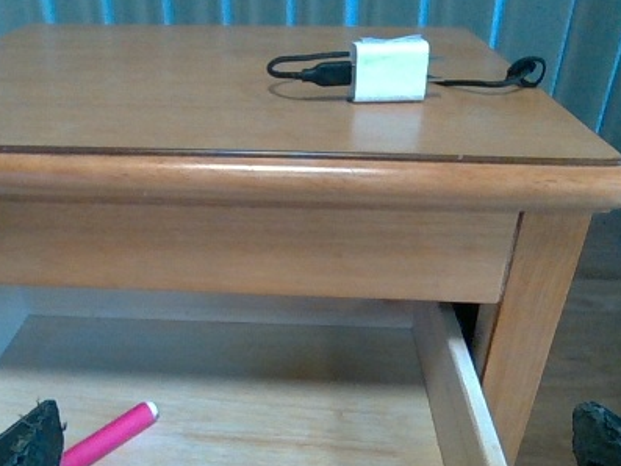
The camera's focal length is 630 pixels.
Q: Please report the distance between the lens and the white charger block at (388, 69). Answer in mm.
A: 414 mm.
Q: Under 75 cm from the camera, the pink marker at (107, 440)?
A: Yes.
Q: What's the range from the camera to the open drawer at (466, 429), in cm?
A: 35.7 cm.
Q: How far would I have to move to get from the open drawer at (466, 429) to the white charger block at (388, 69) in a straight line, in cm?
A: 22.8 cm.
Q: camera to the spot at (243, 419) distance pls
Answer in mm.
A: 426 mm.
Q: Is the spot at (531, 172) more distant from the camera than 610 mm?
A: No.
